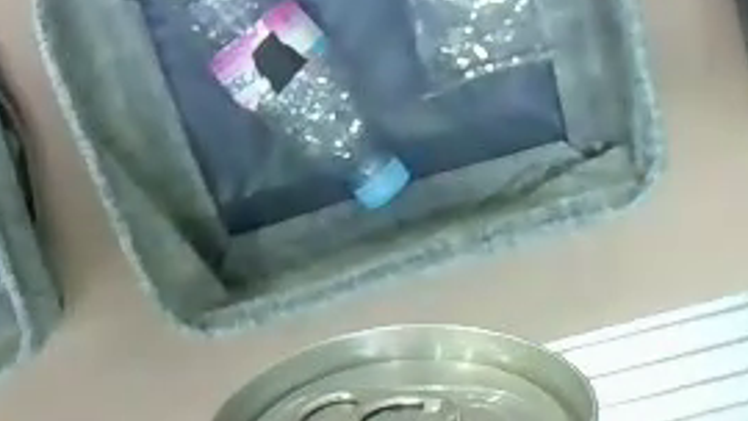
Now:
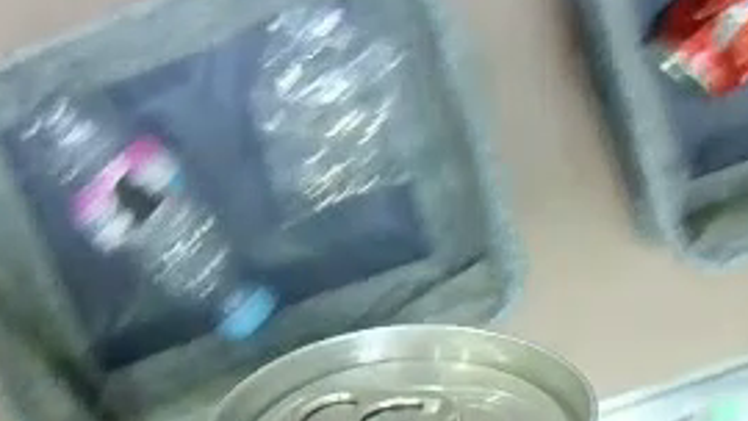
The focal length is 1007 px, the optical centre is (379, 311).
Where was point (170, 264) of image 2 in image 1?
[305, 131]
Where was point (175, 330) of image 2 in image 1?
[306, 198]
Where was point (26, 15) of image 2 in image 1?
out of view
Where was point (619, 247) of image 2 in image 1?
out of view
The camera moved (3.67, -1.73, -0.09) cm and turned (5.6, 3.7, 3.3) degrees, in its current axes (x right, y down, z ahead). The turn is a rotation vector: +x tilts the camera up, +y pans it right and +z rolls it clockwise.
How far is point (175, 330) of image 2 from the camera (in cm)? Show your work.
In image 1: (306, 198)
Lens distortion: small
Corrected for the turn = (306, 198) rotated by (-5.6, -3.7, -3.3) degrees = (237, 303)
Disparity in x = 237 - 175 = 62 px
Pixels from centre = 237 - 379 = -142 px
Depth = (focal length * move right - pixels from centre * move ahead) / disparity = (1007 * 3.67 - (-142) * (-0.09)) / 62 = (3695.69 - 12.78) / 62 = 3682.91 / 62 = 59.4 cm
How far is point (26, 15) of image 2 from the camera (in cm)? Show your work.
In image 1: out of view, so can't triangulate
Estimated depth ~ 53.0 cm
